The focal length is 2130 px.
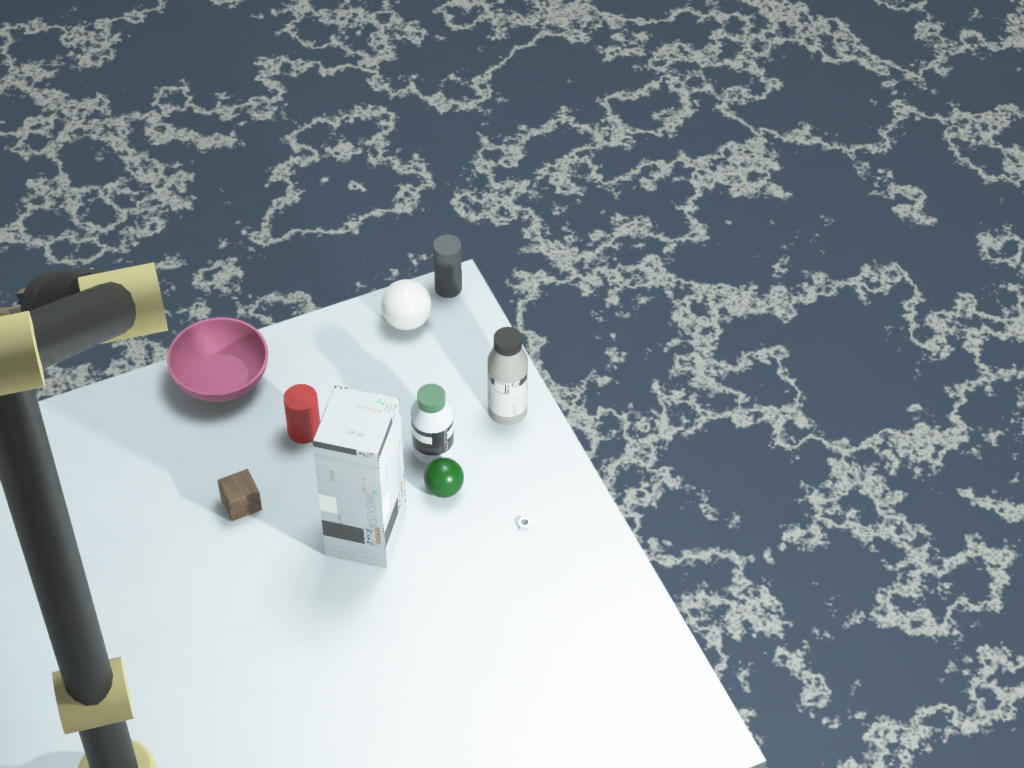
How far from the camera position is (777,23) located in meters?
3.97

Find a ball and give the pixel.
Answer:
[443,477]

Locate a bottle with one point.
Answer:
(432,424)

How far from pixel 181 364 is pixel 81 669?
1.915 feet

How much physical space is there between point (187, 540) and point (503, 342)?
15.33 inches

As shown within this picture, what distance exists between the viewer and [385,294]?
2.37 metres

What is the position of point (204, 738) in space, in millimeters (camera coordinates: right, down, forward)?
(-300, 345, 2071)

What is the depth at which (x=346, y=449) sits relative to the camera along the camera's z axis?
204.9cm

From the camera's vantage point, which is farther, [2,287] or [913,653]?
[2,287]

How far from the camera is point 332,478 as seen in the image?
2093 millimetres

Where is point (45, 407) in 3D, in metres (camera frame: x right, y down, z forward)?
(-0.511, 0.026, 2.328)

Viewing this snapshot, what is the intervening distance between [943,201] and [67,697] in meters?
2.22

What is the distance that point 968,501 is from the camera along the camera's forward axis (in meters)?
3.28

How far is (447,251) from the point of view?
2374mm

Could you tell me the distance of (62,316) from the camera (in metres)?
1.60

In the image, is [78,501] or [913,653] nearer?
[78,501]

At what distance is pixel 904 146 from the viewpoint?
12.359ft

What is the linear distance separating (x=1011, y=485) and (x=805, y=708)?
1.745ft

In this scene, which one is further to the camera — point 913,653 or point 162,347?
point 162,347
